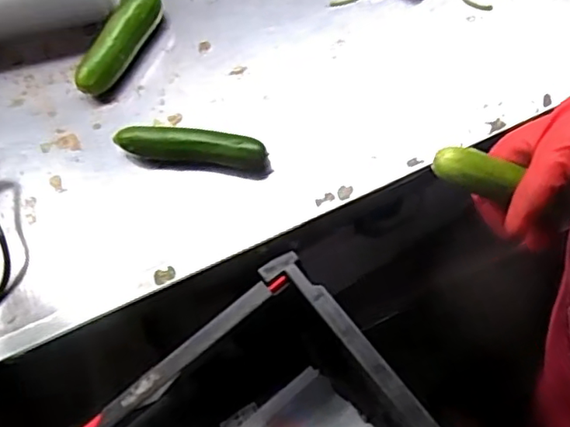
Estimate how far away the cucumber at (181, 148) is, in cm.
51.0
